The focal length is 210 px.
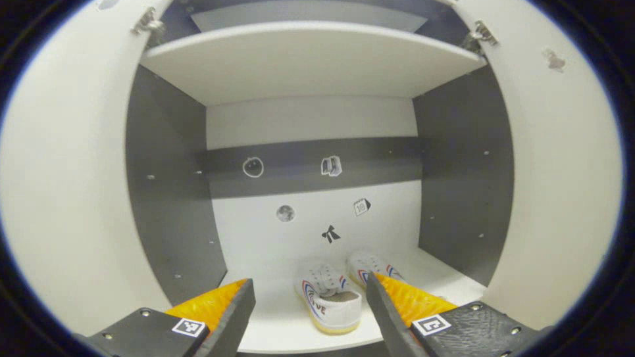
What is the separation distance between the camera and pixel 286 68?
29.9cm

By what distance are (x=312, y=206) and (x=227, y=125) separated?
28.9 cm

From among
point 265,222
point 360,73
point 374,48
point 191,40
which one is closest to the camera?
point 191,40

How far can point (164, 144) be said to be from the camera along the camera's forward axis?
25.1 centimetres

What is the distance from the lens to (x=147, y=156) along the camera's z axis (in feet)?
0.68

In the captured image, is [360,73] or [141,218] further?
[360,73]

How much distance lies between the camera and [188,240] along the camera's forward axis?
0.30 metres

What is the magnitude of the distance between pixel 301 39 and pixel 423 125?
1.260 ft

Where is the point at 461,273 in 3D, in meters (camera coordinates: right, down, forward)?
(0.327, 0.241, 0.344)

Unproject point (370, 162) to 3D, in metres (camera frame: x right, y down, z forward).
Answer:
(0.127, -0.045, 0.494)

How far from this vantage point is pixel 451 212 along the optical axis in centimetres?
39.2

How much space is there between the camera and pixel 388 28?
0.36m

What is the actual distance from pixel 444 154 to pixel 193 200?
530mm

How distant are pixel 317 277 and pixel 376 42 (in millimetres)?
469

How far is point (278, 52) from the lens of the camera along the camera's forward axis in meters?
0.24

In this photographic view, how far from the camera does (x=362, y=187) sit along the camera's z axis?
496 millimetres

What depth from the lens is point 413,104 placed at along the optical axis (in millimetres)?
485

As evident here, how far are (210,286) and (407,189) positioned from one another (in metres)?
0.53

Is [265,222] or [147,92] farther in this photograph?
[265,222]

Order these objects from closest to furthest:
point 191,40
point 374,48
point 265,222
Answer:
point 191,40 → point 374,48 → point 265,222

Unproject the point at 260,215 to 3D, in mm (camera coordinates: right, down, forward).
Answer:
(-128, 97, 459)

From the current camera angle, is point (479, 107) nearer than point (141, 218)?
No

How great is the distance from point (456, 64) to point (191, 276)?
24.00 inches
